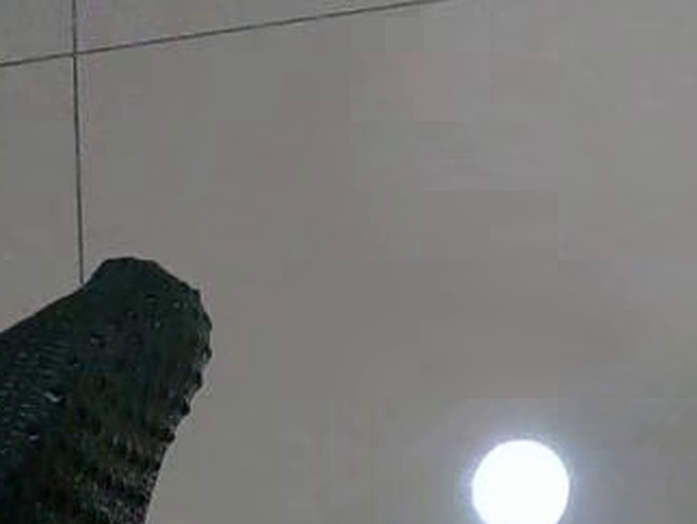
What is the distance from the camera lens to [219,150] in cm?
74.7

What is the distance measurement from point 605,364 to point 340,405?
0.667 ft

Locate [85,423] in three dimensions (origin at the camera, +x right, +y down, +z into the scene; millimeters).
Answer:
(-21, 13, 75)

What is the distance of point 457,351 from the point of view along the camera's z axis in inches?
26.35

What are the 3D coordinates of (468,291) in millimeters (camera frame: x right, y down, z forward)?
(96, 23, 685)

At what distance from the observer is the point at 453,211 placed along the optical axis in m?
0.709

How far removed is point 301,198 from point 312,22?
174 millimetres

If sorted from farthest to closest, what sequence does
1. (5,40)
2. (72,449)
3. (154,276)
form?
(5,40) > (154,276) > (72,449)

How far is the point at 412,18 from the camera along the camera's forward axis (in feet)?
2.551

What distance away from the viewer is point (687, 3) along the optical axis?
759mm

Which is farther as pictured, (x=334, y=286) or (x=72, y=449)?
(x=334, y=286)

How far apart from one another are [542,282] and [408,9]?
11.17 inches

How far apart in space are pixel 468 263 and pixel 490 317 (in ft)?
0.156

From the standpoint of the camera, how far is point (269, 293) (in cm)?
70.0

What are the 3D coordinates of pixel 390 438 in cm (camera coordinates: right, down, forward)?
(3.3, 13.0, 65.3)

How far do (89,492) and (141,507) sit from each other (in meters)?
0.013

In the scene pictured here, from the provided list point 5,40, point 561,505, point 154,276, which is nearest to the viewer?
point 154,276

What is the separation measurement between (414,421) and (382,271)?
12.0cm

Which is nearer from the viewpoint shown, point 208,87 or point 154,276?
point 154,276

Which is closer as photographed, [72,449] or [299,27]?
[72,449]

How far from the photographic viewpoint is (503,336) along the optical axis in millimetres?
670

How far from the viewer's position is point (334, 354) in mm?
678

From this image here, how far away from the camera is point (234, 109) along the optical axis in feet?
2.486
